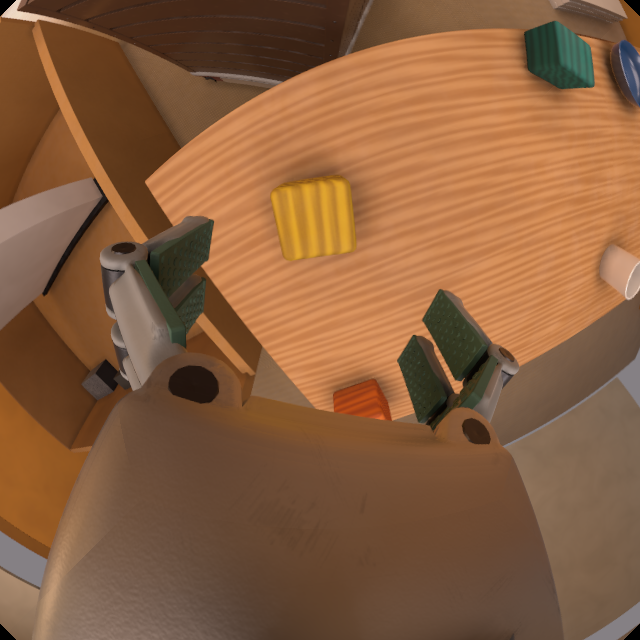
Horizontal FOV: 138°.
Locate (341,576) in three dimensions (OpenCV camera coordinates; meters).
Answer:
(0.002, 0.028, 0.019)

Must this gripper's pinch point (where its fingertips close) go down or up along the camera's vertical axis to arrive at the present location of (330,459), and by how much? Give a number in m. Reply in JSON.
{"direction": "down", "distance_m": 0.029}

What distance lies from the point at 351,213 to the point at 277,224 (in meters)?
0.075

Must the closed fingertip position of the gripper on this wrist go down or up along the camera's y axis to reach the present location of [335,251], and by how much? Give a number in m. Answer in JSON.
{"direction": "up", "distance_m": 0.060}

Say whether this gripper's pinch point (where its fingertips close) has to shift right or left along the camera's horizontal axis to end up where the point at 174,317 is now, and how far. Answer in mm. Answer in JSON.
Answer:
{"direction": "left", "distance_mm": 29}

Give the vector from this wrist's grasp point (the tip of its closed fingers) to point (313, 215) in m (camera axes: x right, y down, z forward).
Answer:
(-0.006, -0.092, 0.118)

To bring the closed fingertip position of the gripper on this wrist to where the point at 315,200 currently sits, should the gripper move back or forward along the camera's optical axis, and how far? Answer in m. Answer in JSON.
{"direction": "forward", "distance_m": 0.109}

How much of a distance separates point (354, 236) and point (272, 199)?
0.297 feet

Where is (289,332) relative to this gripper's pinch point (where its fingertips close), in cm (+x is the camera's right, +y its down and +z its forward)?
(-4.8, 3.1, 29.7)

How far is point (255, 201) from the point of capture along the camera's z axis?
1.015 ft

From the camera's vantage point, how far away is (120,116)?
49.8 centimetres

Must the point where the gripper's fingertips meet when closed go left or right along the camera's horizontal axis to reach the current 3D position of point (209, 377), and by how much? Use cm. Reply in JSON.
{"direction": "left", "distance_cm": 1.7}

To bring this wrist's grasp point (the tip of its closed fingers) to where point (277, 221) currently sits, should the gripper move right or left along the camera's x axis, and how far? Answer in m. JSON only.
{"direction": "left", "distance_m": 0.042}

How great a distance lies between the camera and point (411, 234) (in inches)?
13.16

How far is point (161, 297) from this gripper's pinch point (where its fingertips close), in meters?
0.084

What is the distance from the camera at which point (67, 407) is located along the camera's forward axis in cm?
121.2

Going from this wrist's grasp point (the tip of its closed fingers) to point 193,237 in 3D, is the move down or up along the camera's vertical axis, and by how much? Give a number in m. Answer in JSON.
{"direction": "up", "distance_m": 0.021}

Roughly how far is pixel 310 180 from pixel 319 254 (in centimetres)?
8.1

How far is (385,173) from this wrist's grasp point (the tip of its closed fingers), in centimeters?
24.9

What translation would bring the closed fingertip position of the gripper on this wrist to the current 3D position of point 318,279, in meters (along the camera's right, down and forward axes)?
(-0.001, -0.047, 0.245)
